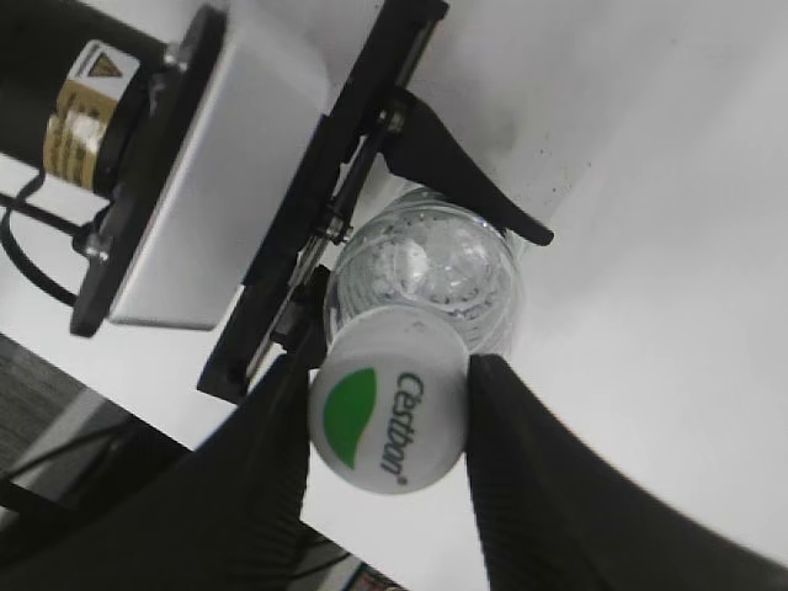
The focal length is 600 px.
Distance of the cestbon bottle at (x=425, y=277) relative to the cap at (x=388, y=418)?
Measured point to point, the cap at (x=388, y=418) and the cestbon bottle at (x=425, y=277) are 0.070 metres apart.
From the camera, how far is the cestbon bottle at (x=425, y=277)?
Along the camera's viewing axis, the cestbon bottle at (x=425, y=277) is 0.175 metres out.
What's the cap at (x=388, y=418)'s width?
The span of the cap at (x=388, y=418) from edge to edge is 0.029 metres.
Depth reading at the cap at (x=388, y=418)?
The cap at (x=388, y=418) appears at a camera distance of 0.110 metres.
